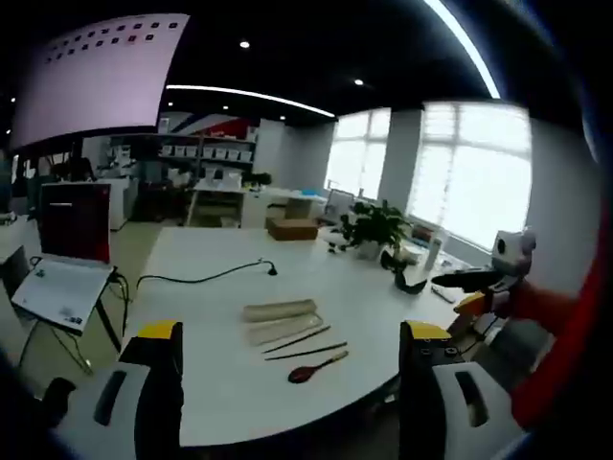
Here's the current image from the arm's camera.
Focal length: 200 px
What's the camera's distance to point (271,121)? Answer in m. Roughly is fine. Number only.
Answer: 5.8
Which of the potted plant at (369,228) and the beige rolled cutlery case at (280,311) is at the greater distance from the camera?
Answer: potted plant
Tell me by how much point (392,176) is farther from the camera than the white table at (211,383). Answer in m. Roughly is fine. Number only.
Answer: 2.7
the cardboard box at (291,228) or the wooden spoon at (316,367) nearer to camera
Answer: wooden spoon
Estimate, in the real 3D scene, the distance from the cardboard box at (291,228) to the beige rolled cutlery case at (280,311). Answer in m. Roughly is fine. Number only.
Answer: 0.7
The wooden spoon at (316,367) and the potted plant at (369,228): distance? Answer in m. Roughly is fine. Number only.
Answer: 0.9
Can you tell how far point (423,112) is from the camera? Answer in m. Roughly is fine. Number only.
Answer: 2.4
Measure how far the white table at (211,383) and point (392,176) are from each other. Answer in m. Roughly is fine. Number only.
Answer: 3.5
